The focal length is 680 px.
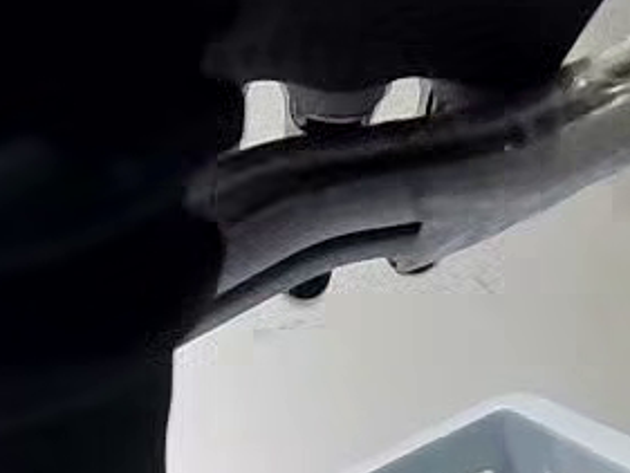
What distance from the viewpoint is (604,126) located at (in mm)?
105

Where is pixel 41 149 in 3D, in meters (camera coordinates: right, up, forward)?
(-0.023, 0.007, 0.055)

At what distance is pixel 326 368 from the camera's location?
582 millimetres

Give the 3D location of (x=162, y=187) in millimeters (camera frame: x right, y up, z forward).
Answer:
(-14, 5, 64)

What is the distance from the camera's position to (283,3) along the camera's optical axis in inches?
3.03

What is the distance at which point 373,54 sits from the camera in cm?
9.1

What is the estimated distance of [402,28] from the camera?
0.088 meters

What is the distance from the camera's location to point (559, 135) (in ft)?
0.338

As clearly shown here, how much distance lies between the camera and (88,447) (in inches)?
2.51

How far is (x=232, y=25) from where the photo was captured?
68 mm

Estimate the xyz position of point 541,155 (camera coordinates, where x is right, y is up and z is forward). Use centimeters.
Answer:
(3.0, 1.0, 10.2)

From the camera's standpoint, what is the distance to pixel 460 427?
28.8 cm
